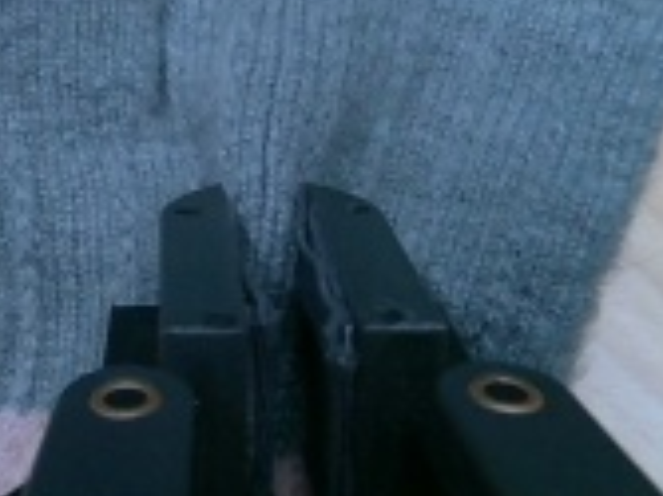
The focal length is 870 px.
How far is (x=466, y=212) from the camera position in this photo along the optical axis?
115 millimetres

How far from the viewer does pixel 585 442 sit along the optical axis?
6.7cm

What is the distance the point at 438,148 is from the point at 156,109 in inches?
1.48

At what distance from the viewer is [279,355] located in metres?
0.098

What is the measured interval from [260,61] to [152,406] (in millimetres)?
58

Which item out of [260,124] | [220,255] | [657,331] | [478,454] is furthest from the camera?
[657,331]

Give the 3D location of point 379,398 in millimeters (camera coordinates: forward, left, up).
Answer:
(77, -4, -13)

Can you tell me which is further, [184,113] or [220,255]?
[184,113]

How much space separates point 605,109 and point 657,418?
9.4cm

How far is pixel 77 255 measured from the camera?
0.100m

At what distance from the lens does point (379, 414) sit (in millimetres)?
77

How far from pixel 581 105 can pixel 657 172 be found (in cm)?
10.0

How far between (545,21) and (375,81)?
0.99 inches

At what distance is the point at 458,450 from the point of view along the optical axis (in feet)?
0.218

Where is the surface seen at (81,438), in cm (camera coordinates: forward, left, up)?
(6.3, 1.9, -1.4)

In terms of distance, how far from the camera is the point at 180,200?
9.9 centimetres

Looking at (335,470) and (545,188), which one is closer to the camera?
(335,470)

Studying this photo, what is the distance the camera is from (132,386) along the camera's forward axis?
68 millimetres

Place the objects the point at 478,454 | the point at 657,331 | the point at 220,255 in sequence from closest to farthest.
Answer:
the point at 478,454 → the point at 220,255 → the point at 657,331

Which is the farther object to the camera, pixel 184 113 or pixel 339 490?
pixel 184 113

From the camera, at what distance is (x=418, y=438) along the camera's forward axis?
0.255 feet

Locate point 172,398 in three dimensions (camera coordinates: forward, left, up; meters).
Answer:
(0.067, 0.013, -0.012)
